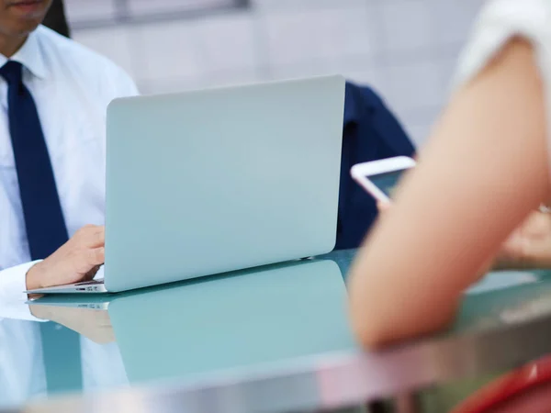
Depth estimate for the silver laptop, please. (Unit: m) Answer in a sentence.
The distance between the lens and the silver laptop is 1.31 m.
